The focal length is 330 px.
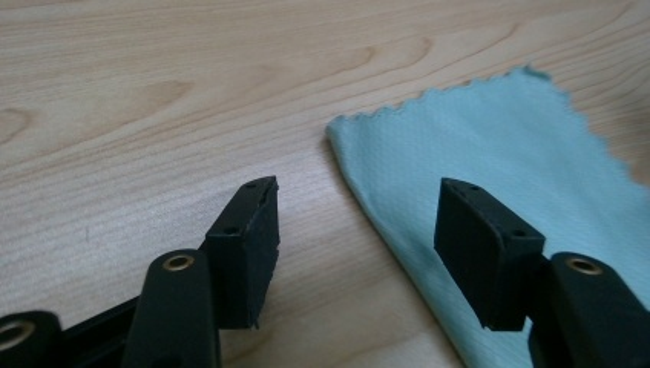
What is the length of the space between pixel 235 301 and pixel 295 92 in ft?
0.298

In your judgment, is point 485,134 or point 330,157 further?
point 485,134

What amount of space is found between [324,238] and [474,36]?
0.142m

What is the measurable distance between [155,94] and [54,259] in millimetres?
63

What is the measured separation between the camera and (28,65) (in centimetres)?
11.6

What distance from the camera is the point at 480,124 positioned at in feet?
0.491

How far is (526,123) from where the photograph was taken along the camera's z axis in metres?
0.156

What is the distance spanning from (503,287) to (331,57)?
4.61 inches

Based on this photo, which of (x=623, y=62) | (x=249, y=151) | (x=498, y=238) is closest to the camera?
(x=498, y=238)

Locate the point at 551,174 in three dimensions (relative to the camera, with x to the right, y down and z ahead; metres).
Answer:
(0.100, -0.005, 0.146)

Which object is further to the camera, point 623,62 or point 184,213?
point 623,62

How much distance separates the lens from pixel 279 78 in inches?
5.39

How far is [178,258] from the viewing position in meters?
0.066

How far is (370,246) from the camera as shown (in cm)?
11.5

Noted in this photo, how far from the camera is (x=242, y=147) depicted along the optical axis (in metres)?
0.120

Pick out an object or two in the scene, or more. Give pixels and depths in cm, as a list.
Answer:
- cloth (492,154): 14.4 cm

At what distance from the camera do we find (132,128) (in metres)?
0.115

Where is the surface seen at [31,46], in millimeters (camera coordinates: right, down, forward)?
(-106, -50, 120)
